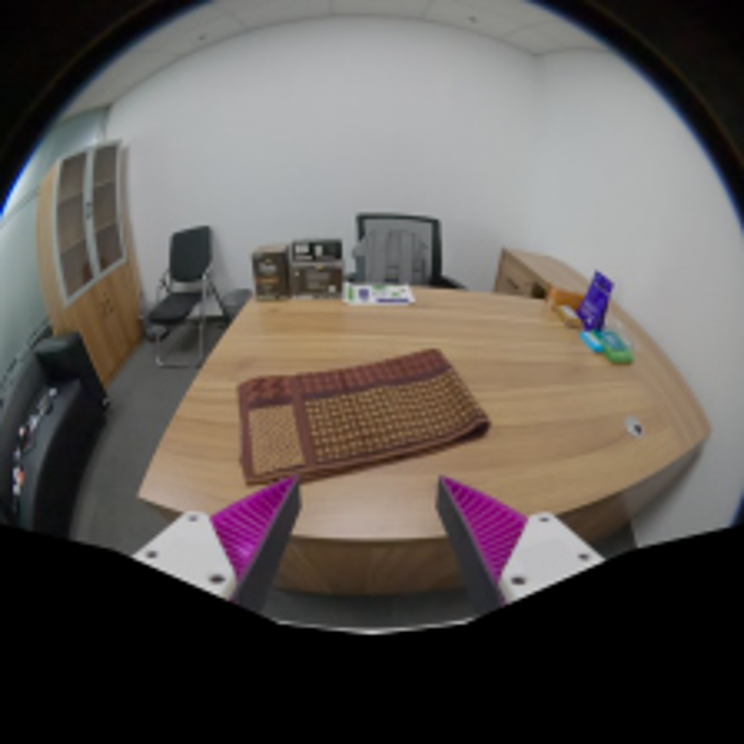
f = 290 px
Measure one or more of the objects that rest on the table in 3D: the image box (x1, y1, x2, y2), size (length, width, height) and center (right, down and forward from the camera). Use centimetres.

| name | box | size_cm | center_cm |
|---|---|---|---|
| brown checkered cloth | [239, 349, 488, 482] | [36.4, 18.7, 2.9] | [-2.4, 6.1, 44.4] |

